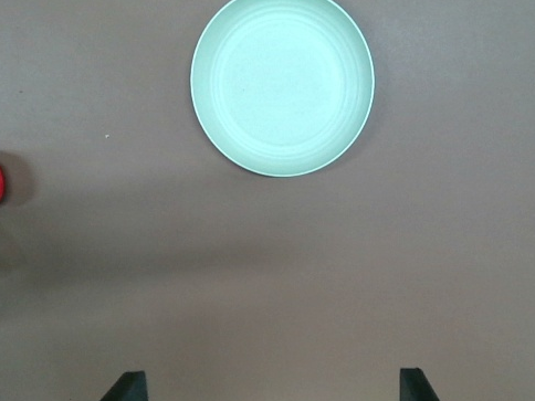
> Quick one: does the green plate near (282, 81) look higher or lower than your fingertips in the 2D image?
higher
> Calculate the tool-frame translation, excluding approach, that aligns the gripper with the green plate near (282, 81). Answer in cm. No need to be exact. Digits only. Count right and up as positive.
(-1, 19)
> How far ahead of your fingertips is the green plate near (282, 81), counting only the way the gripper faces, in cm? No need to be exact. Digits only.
40
